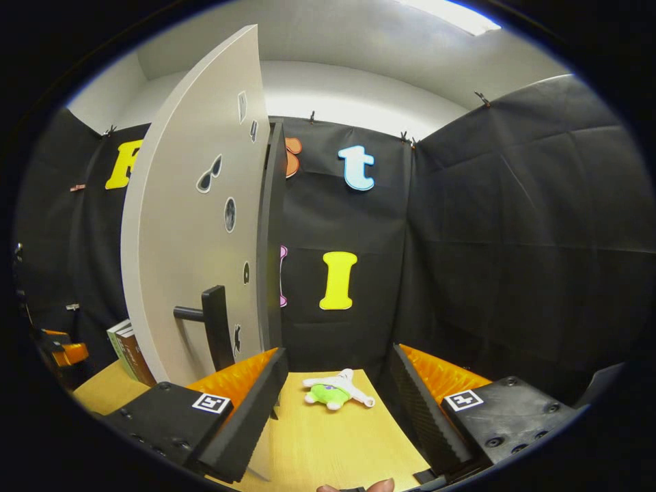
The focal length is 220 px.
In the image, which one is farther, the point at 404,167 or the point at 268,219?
the point at 404,167

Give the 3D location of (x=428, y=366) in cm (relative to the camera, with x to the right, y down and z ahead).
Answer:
(5.7, 7.8, 9.9)

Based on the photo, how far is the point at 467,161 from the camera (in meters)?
0.617

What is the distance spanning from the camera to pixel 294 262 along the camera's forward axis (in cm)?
88.0

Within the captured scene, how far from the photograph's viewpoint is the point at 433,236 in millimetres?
819

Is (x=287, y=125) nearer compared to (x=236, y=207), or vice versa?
(x=236, y=207)

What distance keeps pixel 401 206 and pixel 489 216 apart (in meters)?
0.497

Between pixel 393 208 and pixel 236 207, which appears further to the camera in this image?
pixel 393 208

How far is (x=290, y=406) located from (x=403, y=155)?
132.8 centimetres

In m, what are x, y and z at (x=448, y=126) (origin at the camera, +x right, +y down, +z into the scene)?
(0.492, -0.568, 0.686)

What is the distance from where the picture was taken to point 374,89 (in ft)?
3.227

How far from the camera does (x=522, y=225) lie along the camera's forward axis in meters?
0.415

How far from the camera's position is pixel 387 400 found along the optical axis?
2.876 feet

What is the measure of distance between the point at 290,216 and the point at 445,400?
86.0cm

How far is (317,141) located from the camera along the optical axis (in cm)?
88.0

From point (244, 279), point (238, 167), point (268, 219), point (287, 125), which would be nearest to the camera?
point (238, 167)

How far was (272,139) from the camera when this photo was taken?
39.2 centimetres

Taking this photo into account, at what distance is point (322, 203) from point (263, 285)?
58.8 cm

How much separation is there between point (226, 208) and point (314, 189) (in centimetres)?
70.6

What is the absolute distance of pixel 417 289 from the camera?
907 millimetres

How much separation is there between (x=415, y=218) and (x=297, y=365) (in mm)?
956

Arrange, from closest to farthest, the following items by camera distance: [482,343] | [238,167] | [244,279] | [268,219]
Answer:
[238,167] → [244,279] → [268,219] → [482,343]

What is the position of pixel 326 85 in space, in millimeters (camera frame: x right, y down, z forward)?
(-21, -1023, 925)
